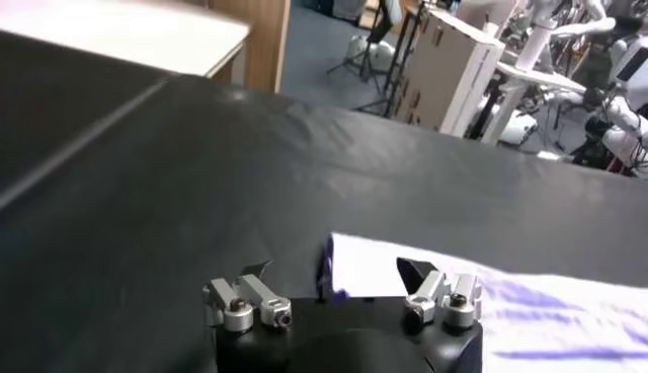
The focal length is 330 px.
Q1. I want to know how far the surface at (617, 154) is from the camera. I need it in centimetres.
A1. About 181.1 cm

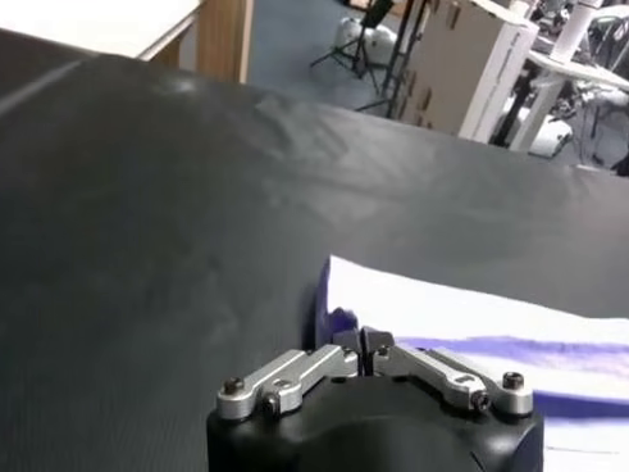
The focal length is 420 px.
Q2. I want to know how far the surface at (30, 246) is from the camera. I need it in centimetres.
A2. About 28.9 cm

